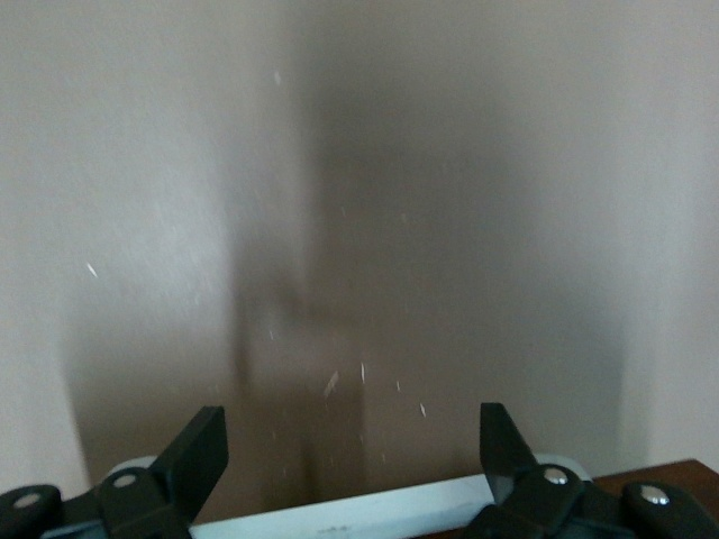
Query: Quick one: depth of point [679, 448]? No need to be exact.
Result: 34 cm
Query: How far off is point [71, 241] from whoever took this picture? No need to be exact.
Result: 23 cm
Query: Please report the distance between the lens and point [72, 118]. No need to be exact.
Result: 22 cm
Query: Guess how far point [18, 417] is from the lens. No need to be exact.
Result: 24 cm
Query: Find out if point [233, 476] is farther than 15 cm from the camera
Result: yes
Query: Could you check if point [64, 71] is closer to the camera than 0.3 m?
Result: yes
